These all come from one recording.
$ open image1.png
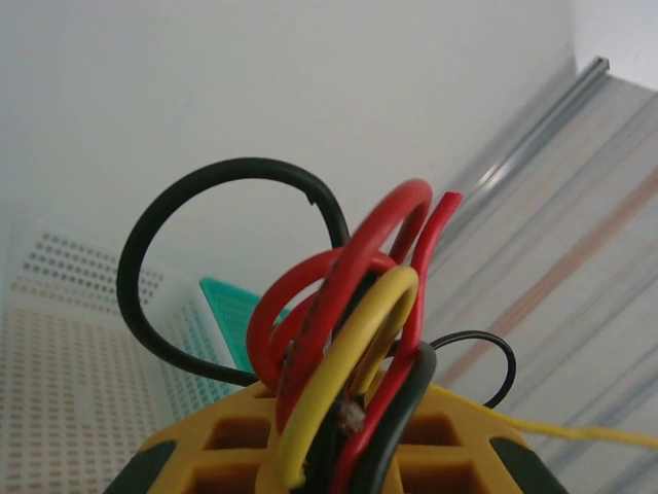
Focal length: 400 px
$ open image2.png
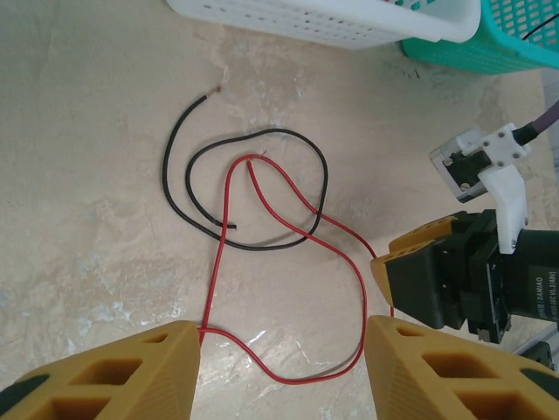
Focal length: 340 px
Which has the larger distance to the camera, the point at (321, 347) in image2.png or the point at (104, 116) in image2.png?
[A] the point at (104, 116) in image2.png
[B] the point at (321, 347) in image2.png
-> B
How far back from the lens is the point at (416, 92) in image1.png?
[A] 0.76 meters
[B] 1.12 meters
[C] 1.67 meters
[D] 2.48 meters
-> A
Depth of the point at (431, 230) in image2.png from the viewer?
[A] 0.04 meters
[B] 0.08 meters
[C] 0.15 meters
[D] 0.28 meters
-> D
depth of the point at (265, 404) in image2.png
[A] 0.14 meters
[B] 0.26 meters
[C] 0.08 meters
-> B
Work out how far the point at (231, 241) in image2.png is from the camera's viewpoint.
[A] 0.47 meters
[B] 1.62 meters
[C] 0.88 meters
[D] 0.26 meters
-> D
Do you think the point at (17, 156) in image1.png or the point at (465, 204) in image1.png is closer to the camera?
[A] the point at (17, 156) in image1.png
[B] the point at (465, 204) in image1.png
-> A
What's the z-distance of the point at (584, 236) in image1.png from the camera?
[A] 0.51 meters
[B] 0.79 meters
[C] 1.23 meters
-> B
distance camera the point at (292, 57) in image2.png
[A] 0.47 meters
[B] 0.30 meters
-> B
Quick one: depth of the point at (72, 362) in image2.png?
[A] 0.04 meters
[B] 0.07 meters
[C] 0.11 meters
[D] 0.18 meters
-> B
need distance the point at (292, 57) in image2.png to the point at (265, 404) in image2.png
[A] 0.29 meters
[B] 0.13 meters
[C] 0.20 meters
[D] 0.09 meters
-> A
